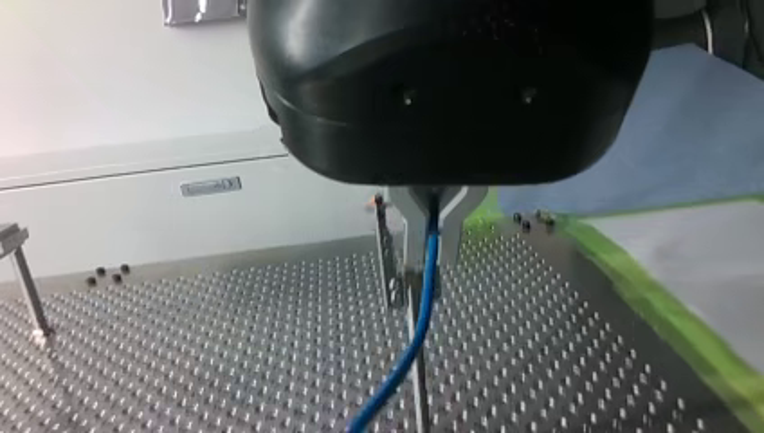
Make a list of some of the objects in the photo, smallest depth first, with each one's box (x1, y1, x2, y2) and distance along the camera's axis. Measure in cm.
metal rod: [405, 272, 429, 433], 29.4 cm
green tape: [559, 216, 764, 433], 37.3 cm
metal rod: [11, 247, 50, 337], 51.0 cm
blue sheet: [499, 45, 764, 215], 91.2 cm

